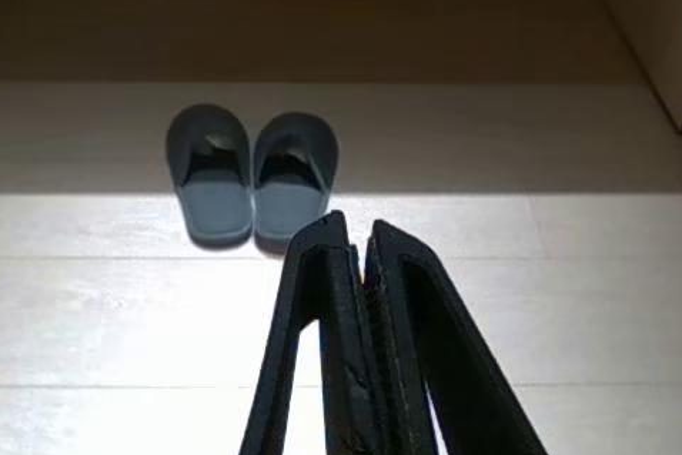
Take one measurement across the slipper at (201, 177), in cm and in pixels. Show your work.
Physical size: about 9.8 cm
Edge pixels: (174, 183), (248, 168)
Apparent size = sqrt((248 - 174)^2 + (183 - 168)^2) = 76 px
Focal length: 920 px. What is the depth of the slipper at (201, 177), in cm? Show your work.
Distance = focal length * physical size / apparent size = 920 * 9.8 / 76 = 118.6 cm
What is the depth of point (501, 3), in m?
1.588
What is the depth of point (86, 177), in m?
1.213
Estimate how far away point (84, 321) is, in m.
1.029
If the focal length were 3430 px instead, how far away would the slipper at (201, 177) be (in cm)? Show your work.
Distance = focal length * physical size / apparent size = 3430 * 9.8 / 76 = 442.3 cm
